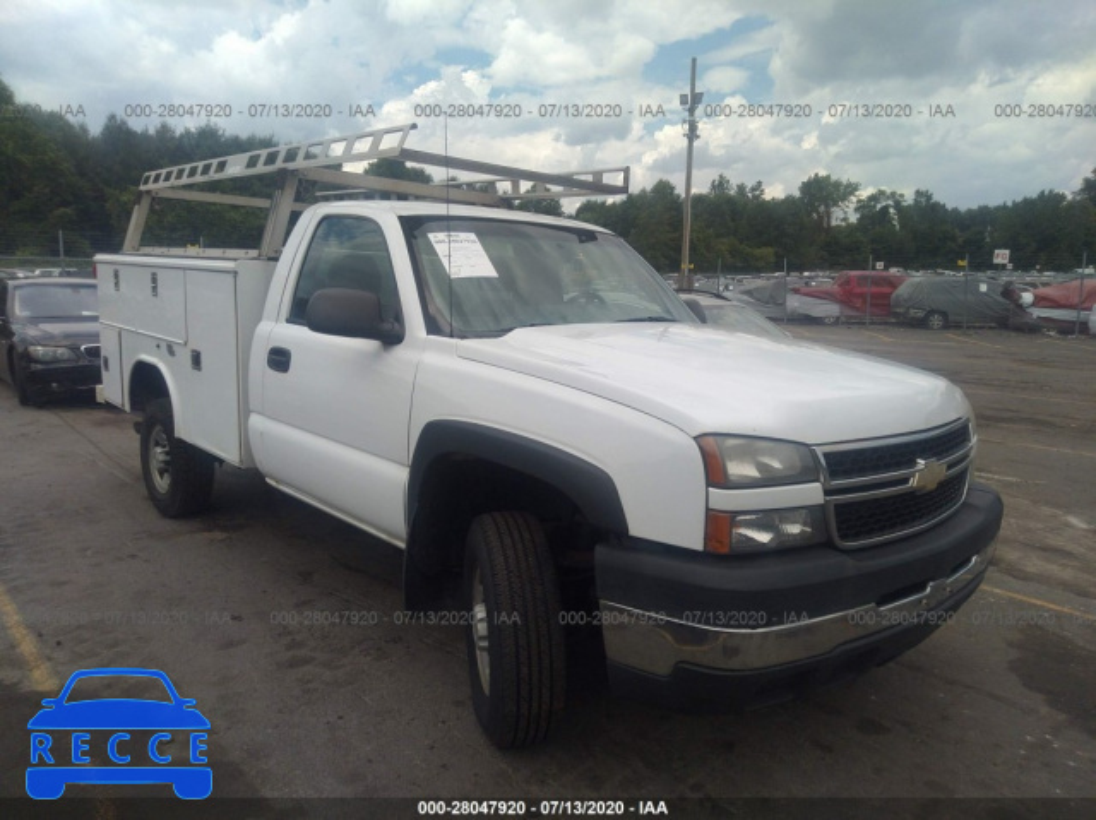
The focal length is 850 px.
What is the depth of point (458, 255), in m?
3.795
